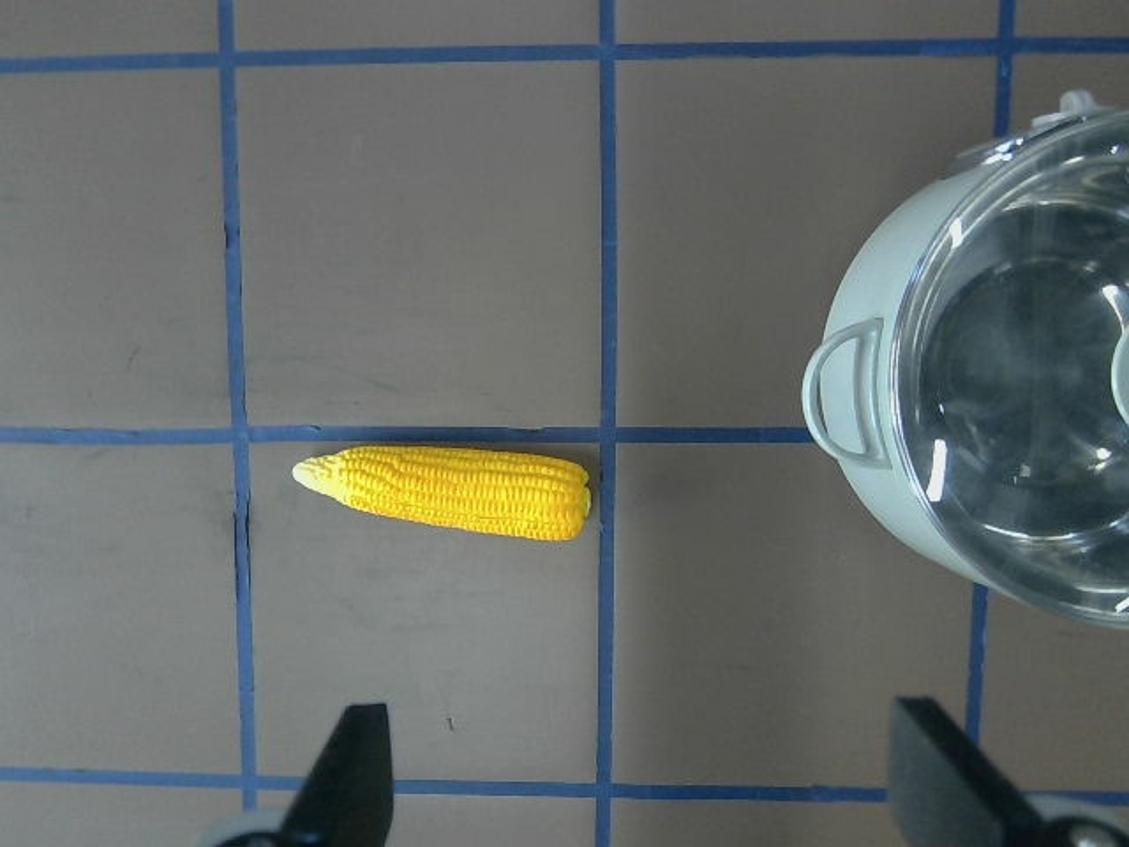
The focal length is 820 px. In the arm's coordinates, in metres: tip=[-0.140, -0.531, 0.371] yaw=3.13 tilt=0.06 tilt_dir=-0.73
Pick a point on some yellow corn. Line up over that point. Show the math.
Yellow corn: at (519, 494)
Where the gripper would land: (615, 477)
Gap right in the picture ~ -0.057 m
Gap up in the picture ~ -0.004 m
Picture right, in the arm's axes = (cos(yaw), sin(yaw)) = (cos(3.13), sin(3.13)) = (-1.000, 0.012)
Picture up, in the arm's axes = (-sin(yaw), cos(yaw)) = (-0.012, -1.000)
Move = gap right * picture right + gap up * picture up = -0.057 * (-1.000, 0.012) + (-0.004) * (-0.012, -1.000) = (0.057, 0.003) m
Target = tip + move = (-0.140, -0.531) + (0.057, 0.003) = (-0.083, -0.528) m
Distance to move = sqrt(0.057**2 + 0.003**2) = 0.057 m
Lined up already (within 0.02 m)? 0.057 >= 0.02, so no
